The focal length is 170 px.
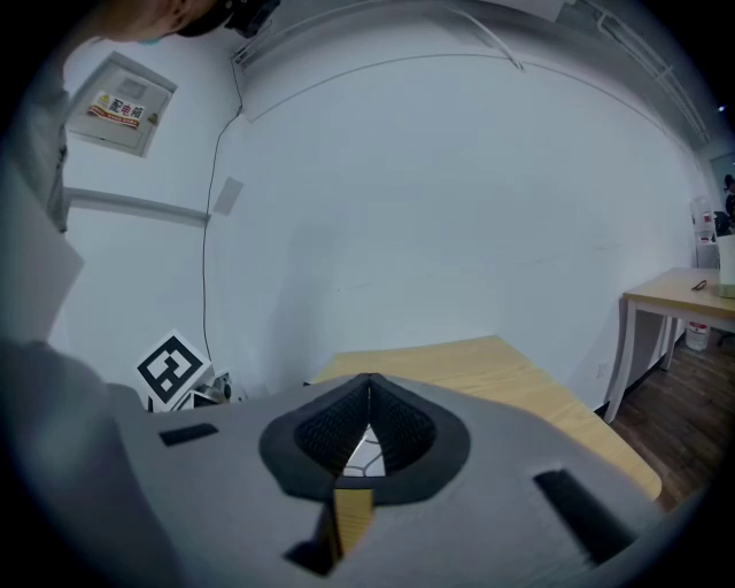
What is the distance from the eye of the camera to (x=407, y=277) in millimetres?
567

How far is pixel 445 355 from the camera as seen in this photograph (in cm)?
46.5

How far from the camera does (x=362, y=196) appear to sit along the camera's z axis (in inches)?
22.92

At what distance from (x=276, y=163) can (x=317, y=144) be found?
0.754ft

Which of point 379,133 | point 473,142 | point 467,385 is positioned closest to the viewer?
point 467,385

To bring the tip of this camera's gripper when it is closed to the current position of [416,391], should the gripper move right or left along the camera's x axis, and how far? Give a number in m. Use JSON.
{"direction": "right", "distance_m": 0.032}

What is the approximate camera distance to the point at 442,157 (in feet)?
1.648

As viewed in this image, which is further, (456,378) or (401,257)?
(401,257)

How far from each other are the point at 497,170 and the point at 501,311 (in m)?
0.500

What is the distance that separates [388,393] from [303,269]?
64.7cm

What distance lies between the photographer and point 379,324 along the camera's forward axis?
60.0 centimetres

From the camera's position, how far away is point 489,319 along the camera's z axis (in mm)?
509

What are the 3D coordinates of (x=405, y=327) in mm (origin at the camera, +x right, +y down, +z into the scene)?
(125, 129, 579)

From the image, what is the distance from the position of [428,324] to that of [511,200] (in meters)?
0.524

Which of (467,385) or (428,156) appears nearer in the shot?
(467,385)

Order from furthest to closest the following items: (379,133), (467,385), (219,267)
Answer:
(219,267) → (379,133) → (467,385)

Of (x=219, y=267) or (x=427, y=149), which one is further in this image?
(x=219, y=267)

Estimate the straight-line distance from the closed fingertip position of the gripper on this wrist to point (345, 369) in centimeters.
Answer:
44.5

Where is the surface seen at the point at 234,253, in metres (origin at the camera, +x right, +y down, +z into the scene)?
(-0.691, -0.191, 0.750)

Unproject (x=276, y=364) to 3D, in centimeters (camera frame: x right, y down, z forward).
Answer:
(-44.1, 35.2, 72.8)

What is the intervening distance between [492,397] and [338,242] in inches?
24.60

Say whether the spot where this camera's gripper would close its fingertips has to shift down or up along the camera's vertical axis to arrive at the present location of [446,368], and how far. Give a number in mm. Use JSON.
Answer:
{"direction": "down", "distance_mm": 147}

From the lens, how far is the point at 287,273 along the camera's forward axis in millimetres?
676

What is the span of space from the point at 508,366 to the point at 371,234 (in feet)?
1.824

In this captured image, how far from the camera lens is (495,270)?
0.495 metres

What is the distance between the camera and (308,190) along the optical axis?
63.1 centimetres

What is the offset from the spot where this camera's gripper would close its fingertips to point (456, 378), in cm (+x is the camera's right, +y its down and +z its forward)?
(20.6, 14.9, 24.2)
